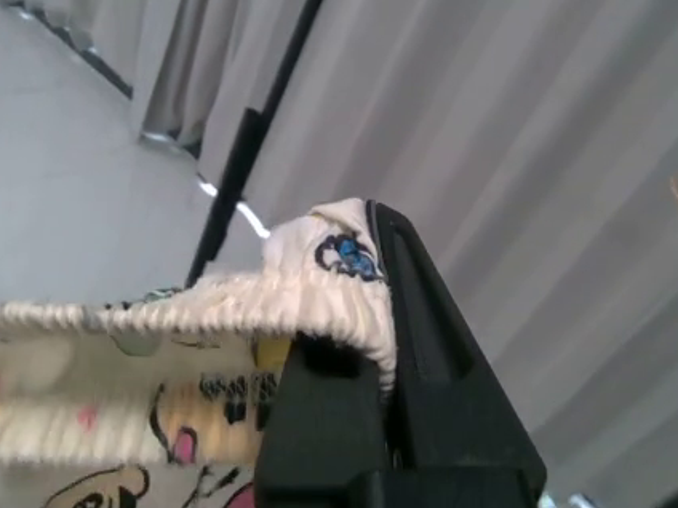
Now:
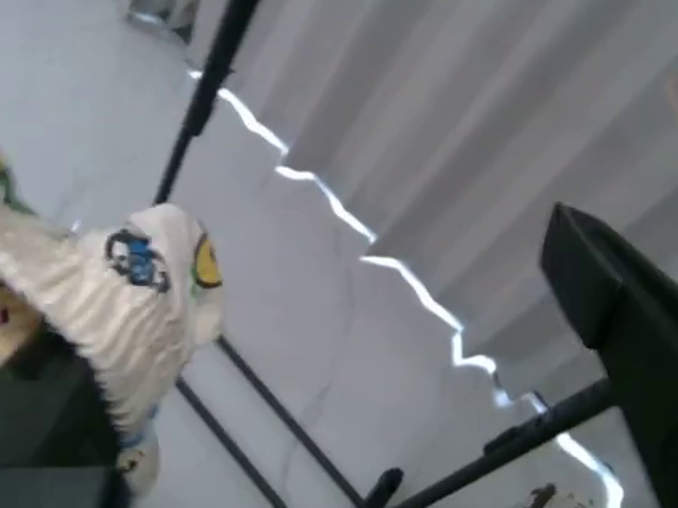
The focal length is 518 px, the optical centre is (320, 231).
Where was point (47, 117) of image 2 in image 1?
[62, 241]
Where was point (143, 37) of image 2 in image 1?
[154, 156]
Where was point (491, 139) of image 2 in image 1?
[499, 237]
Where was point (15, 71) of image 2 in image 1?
[32, 198]
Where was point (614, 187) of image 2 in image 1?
[629, 278]
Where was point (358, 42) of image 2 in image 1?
[361, 151]
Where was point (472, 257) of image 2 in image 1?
[493, 355]
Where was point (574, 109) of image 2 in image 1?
[578, 204]
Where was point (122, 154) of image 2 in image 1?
[135, 272]
